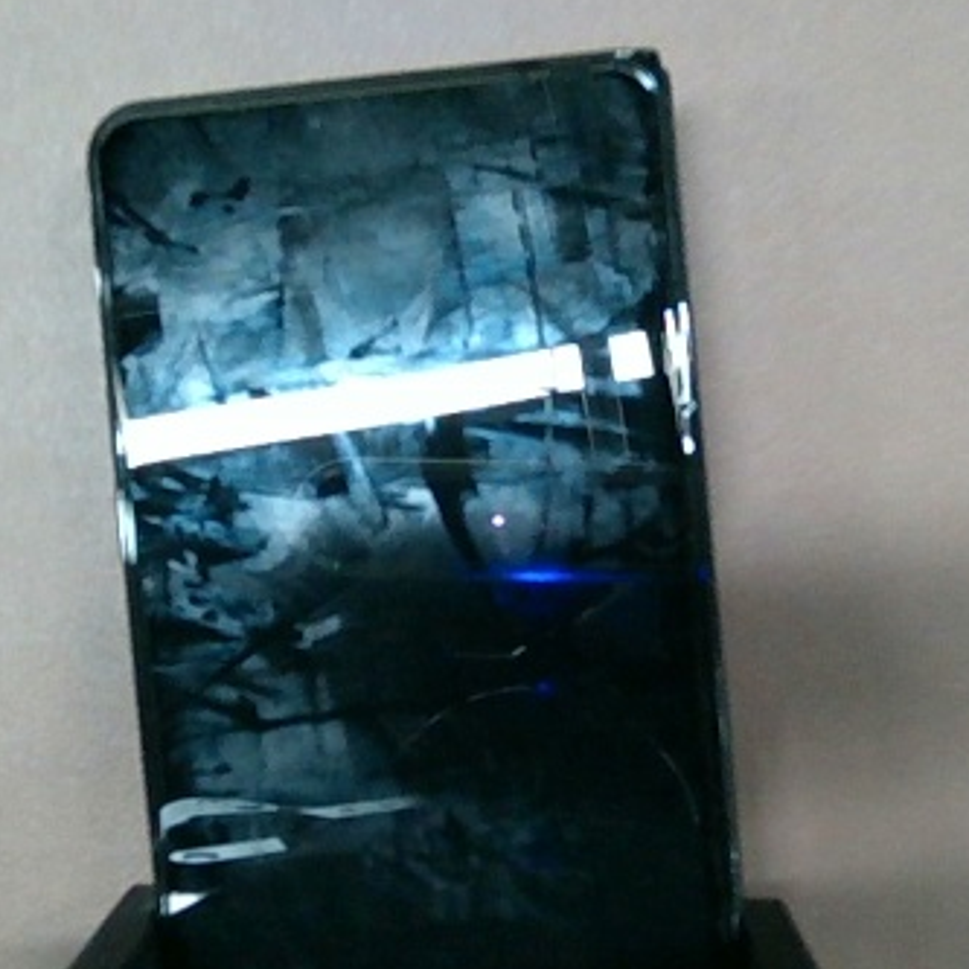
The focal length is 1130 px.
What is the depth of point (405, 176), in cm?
14.2
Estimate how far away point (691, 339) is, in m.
0.14
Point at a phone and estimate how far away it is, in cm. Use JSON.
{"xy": [397, 306], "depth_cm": 14.3}
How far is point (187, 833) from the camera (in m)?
0.14
